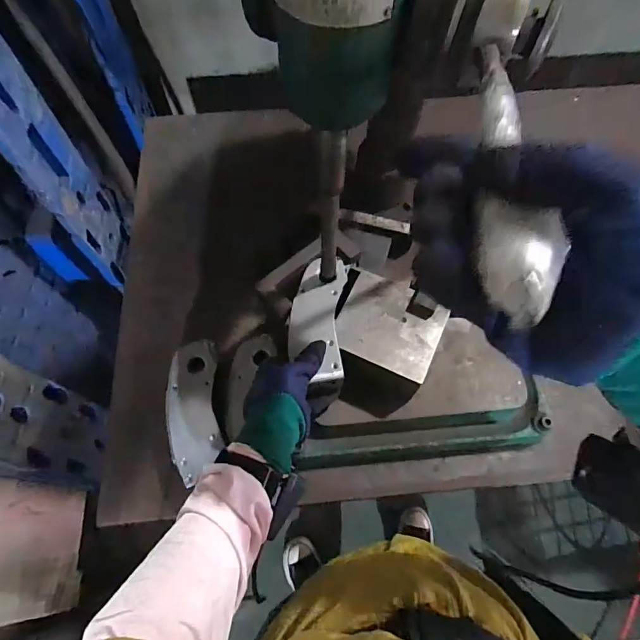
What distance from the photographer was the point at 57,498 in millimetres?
965

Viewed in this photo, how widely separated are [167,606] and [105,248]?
77.8 centimetres

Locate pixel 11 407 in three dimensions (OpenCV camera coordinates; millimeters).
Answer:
(-459, 130, 625)

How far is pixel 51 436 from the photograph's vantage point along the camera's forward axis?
2.380 ft

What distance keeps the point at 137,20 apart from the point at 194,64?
0.601ft

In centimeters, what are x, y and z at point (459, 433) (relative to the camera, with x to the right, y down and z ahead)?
(19.0, 15.5, 57.5)

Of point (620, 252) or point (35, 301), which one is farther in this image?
point (35, 301)

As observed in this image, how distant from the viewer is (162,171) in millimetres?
800

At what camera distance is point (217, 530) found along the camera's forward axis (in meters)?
0.362

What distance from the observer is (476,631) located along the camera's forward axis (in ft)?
1.005

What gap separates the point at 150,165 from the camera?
804 millimetres

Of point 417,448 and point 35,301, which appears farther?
point 35,301

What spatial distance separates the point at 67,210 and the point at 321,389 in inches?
23.61

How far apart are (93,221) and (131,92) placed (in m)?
0.398

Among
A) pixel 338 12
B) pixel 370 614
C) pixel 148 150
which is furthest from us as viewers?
pixel 148 150

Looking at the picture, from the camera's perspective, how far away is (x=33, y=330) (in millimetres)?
857

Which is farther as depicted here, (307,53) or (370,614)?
(370,614)

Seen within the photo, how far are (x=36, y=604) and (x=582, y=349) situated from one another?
1115mm

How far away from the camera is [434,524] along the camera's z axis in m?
1.199

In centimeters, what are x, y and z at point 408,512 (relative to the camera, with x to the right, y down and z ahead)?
(25.2, 54.6, 119.2)

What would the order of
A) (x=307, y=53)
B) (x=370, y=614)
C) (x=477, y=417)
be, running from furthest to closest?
(x=477, y=417), (x=370, y=614), (x=307, y=53)

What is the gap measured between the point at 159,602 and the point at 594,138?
4.269 feet

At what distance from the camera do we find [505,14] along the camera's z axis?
0.794 ft
